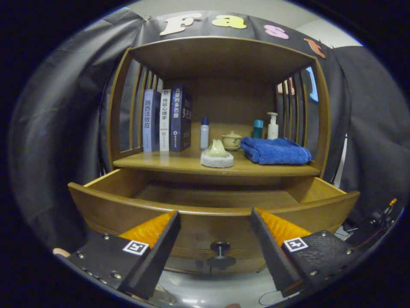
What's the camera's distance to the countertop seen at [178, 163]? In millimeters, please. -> 327 millimeters
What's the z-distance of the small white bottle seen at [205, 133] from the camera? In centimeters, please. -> 53.0 centimeters
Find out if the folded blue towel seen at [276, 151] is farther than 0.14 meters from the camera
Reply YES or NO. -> YES
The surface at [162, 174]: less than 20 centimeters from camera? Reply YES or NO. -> NO
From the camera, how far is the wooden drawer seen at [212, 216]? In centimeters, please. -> 14.1 centimeters
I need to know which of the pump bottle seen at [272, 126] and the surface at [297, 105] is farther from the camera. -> The pump bottle seen at [272, 126]
